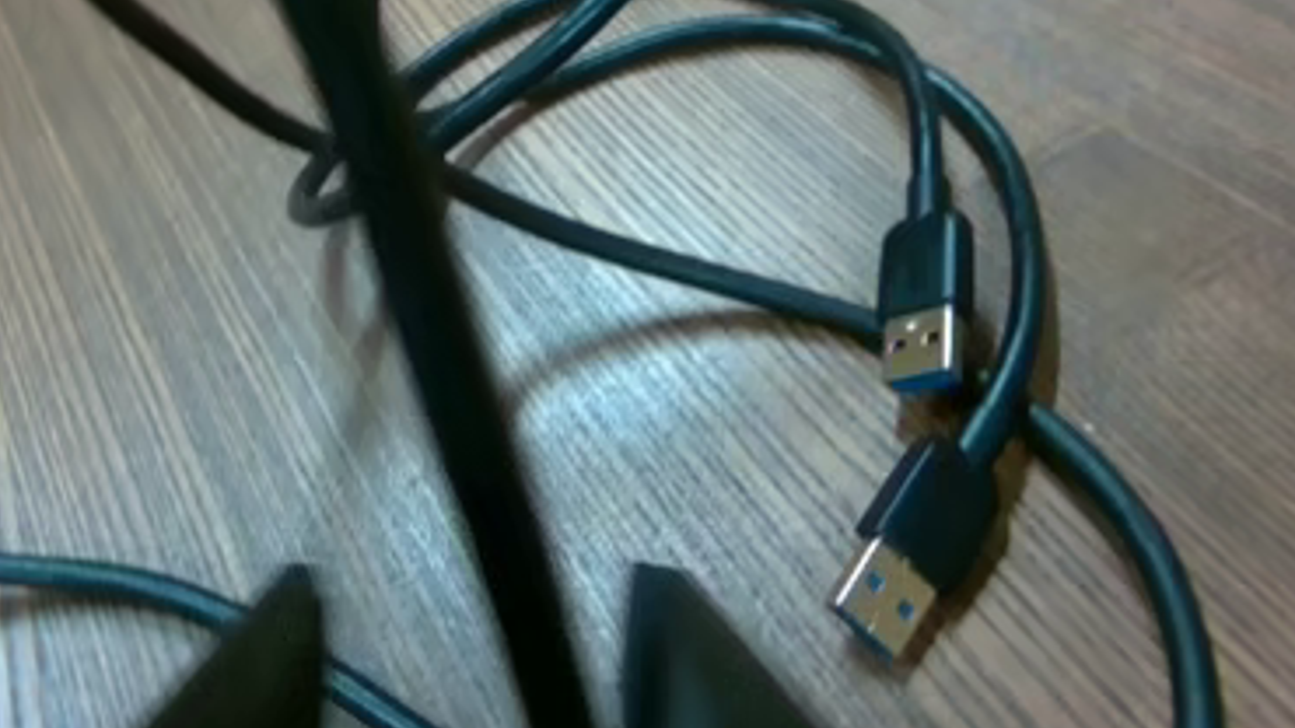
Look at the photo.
**Question:** Not the length, the width: how wide is the small USB plug at (925, 306)?
**Answer:** 0.014 meters

